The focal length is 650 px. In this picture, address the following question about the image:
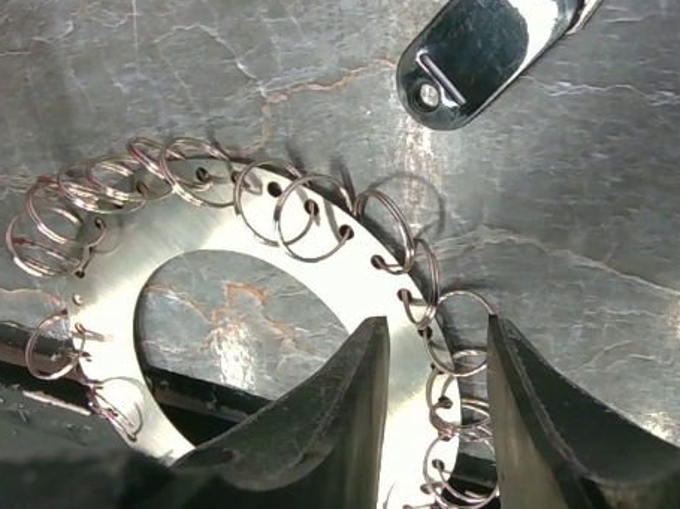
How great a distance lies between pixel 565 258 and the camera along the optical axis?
0.151 meters

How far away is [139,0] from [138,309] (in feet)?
0.323

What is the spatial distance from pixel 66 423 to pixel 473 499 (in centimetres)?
16.3

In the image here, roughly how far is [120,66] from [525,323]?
129 mm

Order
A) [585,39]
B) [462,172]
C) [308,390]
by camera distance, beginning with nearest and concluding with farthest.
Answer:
[308,390] < [585,39] < [462,172]

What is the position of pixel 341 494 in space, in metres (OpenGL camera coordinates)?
(0.000, -0.029, -0.079)

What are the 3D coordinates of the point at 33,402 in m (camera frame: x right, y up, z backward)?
(-0.117, -0.058, -0.272)

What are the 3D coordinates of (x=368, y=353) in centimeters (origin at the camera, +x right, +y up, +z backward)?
(0.6, -1.8, -12.1)

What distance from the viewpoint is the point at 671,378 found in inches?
5.97

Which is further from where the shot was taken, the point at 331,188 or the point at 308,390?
the point at 331,188

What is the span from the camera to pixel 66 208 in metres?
0.217

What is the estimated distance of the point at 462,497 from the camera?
19.5cm

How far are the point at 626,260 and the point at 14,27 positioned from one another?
7.02 inches

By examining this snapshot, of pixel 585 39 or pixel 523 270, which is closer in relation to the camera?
pixel 585 39

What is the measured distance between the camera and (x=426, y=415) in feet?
0.610

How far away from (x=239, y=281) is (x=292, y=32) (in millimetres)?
76

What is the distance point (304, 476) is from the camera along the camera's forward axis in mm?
65

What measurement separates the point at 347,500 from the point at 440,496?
0.123 metres

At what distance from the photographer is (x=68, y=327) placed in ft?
0.803

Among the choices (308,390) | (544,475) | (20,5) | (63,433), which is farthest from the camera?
(63,433)

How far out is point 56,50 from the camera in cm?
19.3

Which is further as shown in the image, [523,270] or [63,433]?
[63,433]

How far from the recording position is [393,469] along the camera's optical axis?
0.198m
